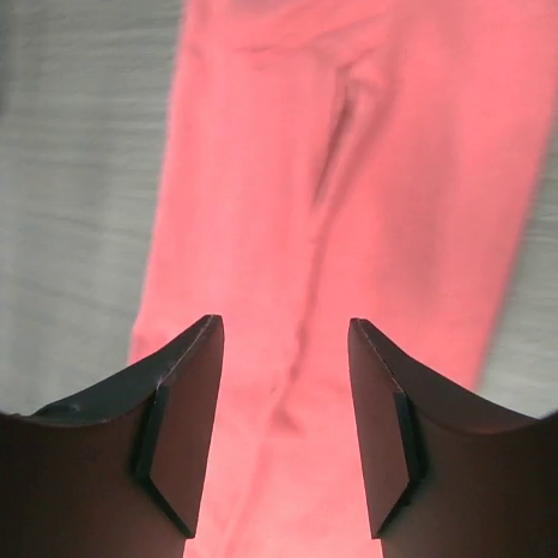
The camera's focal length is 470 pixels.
gap between jaw tips and the pink cloth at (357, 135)?
I'd put it at 16.4 cm.
